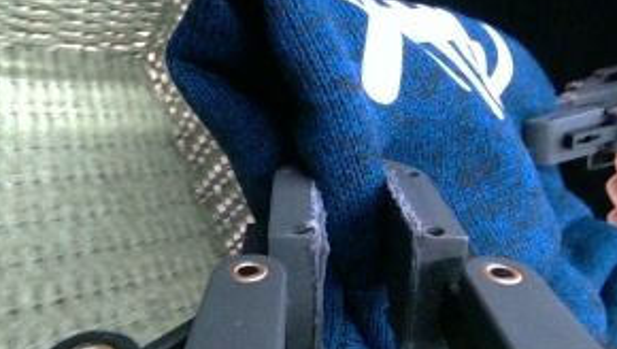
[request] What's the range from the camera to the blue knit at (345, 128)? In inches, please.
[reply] 3.7 in
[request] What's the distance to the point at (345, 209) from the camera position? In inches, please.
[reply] 3.9 in
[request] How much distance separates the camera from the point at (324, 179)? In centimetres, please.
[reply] 9.8 cm
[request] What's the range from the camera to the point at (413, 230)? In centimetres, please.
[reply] 7.9 cm
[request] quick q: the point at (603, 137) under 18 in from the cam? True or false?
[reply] True
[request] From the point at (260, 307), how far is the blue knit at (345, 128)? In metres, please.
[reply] 0.044 m
